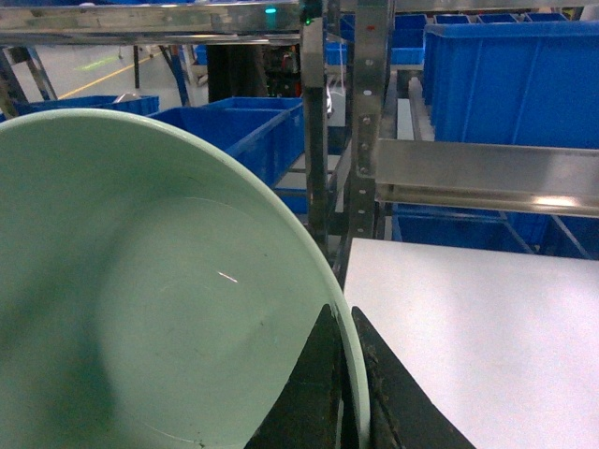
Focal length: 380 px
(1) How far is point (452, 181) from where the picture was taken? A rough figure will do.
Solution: ~56 cm
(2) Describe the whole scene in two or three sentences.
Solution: A smooth, pale green rounded object fills the left foreground, with a dark pointed gripper part at its edge. A plain white surface lies to the right. Behind it are metal posts and rails with several blue bins among them.
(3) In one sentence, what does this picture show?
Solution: A pale green, rounded object like a bowl or plate is held up close to the camera over a white surface, with metal framing and blue bins behind it.
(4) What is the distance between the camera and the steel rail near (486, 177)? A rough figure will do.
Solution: ~54 cm
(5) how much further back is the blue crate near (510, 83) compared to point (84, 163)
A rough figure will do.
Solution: ~40 cm
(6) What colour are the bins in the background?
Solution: Blue
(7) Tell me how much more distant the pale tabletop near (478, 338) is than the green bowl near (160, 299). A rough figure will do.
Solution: ~37 cm
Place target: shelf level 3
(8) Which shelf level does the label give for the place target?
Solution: Level 3
